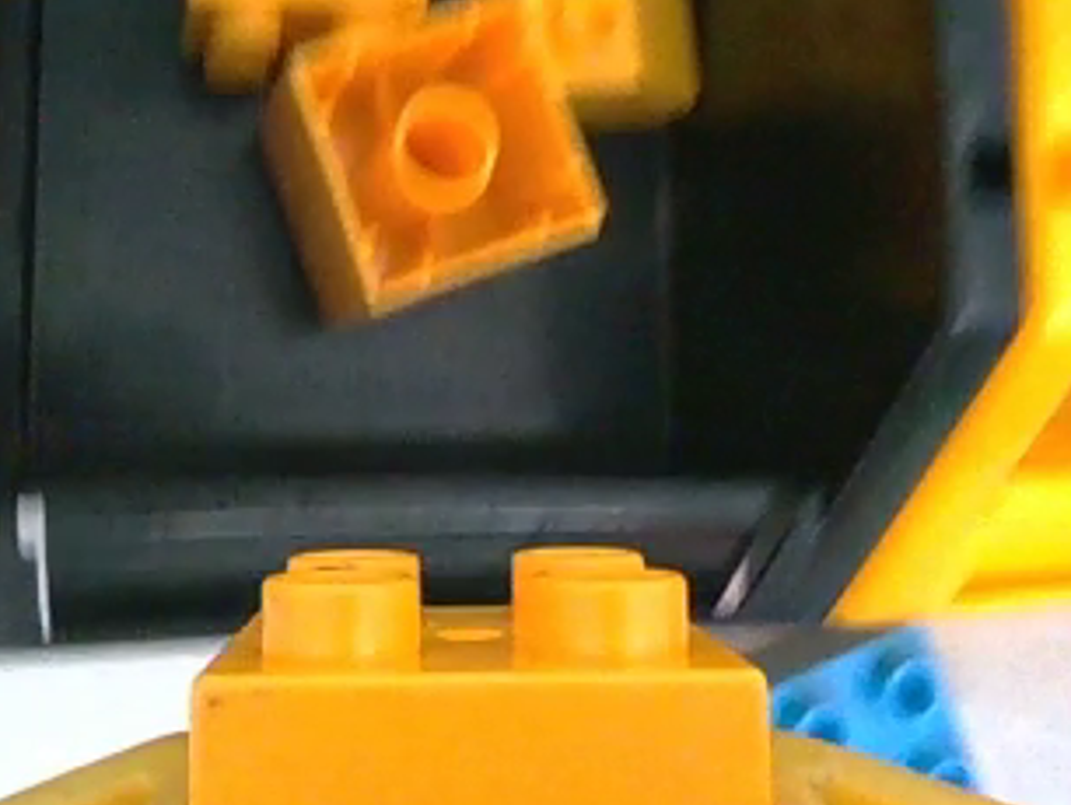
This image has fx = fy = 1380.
[request] How wide does the hand have to open to take the yellow lego located at <428, 152>? Give it in millimeters. No need to be exact. Spell it out.
[reply] Forty-one millimetres
[request] Find the distance between the black bin located at <117, 404> and the camera. Give it in millimeters. No need to be exact. Spell it out.
[reply] Two hundred one millimetres
